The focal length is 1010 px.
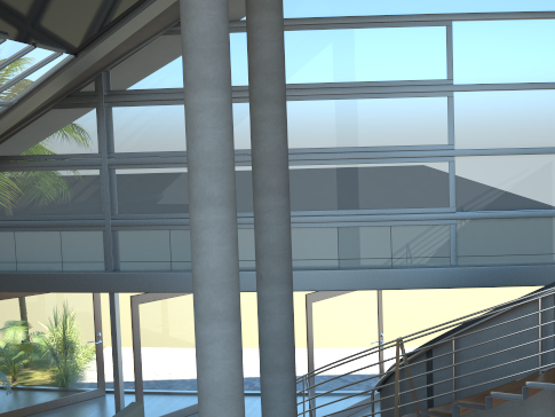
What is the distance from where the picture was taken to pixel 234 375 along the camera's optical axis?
27.1 ft

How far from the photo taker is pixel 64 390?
54.4 ft

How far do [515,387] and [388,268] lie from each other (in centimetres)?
536

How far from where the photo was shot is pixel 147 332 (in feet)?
48.5

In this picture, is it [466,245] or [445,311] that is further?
[445,311]

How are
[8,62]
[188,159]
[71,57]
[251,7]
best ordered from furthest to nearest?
[71,57], [8,62], [251,7], [188,159]

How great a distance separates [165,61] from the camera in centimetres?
1478

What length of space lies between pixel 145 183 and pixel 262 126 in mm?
4903

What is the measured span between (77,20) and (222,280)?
5.30 meters

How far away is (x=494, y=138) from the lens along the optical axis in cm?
1402

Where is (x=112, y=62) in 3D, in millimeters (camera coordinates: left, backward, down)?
(2313, -14916, -2060)

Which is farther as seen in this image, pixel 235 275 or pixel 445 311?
pixel 445 311

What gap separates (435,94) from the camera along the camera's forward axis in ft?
46.1

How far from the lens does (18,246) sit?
1565cm

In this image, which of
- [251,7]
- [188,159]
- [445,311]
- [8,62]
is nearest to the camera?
[188,159]

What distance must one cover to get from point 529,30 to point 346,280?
4294mm

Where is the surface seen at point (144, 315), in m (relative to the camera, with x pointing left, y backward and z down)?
(1.88, -14.75, 1.54)

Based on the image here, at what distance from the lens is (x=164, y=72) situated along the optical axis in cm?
1479

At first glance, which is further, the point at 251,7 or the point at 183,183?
the point at 183,183

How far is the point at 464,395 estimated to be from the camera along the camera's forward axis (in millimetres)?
10345

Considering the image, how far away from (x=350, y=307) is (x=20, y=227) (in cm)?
505

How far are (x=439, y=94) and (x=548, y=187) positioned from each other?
201 centimetres

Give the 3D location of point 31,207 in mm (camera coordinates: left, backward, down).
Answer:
(3609, -15548, 7)
